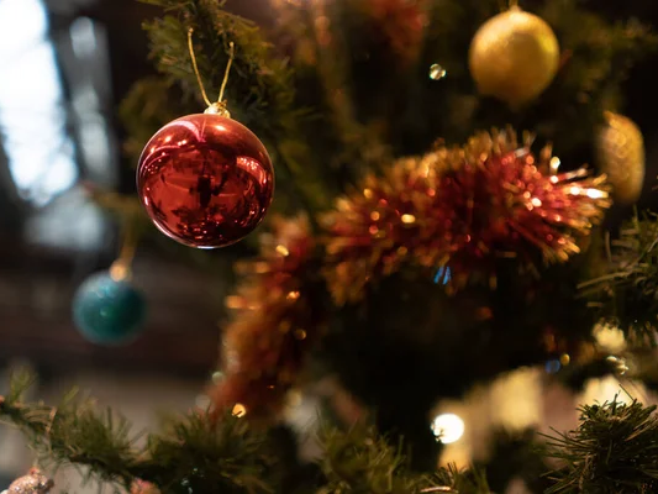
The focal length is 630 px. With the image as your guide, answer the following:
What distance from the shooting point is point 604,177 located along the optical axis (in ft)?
1.49

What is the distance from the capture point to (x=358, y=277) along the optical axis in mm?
484

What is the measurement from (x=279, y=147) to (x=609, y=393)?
25.6 inches

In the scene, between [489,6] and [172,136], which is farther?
[489,6]

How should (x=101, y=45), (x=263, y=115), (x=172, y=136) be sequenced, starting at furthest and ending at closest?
(x=101, y=45) > (x=263, y=115) > (x=172, y=136)

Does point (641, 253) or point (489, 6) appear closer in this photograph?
point (641, 253)

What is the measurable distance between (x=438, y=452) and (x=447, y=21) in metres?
0.39

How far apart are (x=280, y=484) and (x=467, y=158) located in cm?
28

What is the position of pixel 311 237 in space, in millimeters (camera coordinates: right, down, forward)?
(-15, -8, 547)

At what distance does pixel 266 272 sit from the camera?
0.54m

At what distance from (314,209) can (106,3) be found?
25.0 inches

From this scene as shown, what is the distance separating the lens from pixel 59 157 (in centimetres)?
147

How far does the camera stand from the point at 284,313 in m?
0.53

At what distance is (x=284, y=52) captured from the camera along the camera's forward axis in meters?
0.62

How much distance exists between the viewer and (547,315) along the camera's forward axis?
496 mm

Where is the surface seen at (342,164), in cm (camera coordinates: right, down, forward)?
(1, -8, 60)

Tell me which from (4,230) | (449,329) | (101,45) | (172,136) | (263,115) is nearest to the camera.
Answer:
(172,136)

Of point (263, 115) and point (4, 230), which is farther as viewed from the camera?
point (4, 230)

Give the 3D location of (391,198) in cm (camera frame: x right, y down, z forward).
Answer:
(5, -4, 48)

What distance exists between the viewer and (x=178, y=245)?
27.5 inches

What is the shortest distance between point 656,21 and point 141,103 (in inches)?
31.4

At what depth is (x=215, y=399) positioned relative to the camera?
22.4 inches

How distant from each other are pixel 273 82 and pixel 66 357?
170 cm
